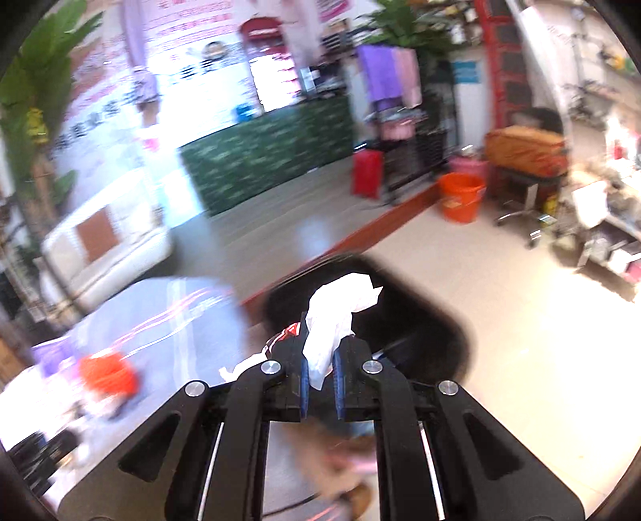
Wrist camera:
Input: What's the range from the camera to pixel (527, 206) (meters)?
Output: Roughly 1.12m.
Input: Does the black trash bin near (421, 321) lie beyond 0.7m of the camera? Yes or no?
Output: No.
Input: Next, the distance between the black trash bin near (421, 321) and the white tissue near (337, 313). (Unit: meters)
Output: Roughly 0.24m.
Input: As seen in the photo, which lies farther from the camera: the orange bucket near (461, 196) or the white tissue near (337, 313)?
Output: The orange bucket.
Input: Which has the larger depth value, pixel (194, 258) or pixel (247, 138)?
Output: Pixel (247, 138).
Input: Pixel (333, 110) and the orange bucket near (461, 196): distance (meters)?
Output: Roughly 1.76m.
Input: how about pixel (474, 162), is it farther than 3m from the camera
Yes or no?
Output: No.
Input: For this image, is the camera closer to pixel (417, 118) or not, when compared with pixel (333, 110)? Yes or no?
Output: Yes.
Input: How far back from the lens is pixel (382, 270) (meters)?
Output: Roughly 0.36m.
